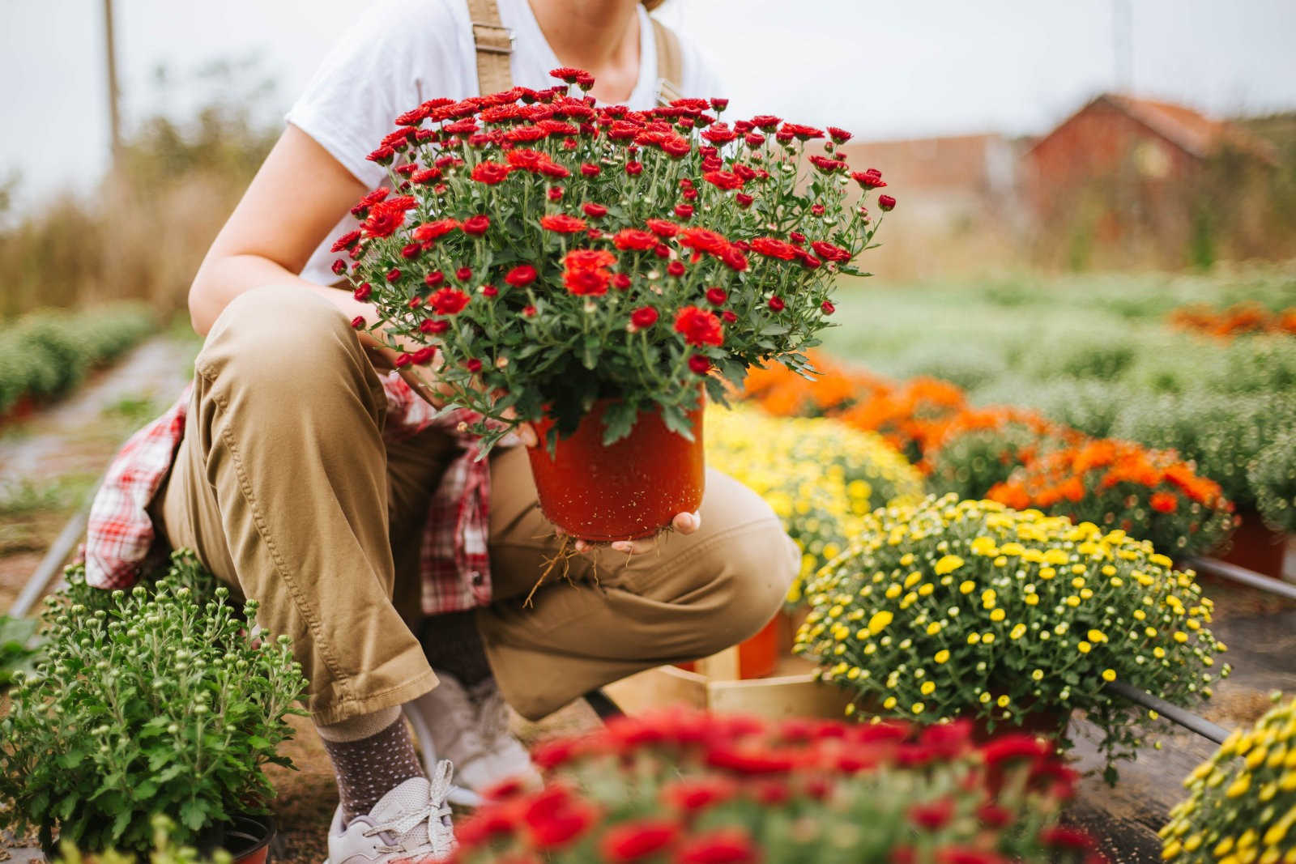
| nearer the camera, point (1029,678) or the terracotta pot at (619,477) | the terracotta pot at (619,477) |
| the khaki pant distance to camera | 131 cm |
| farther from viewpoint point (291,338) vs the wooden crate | the wooden crate |
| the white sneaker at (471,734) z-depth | 167 cm |
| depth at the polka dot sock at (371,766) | 133 cm |
